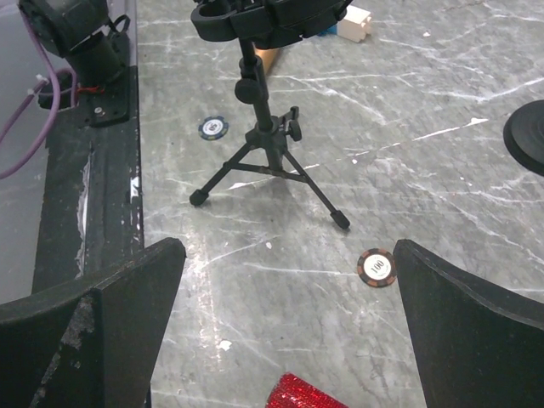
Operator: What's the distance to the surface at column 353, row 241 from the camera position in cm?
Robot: 38.0
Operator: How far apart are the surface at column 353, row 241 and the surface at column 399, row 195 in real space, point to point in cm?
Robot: 7.8
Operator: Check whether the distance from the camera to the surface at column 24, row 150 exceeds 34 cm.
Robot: Yes
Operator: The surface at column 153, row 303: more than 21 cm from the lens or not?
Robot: No
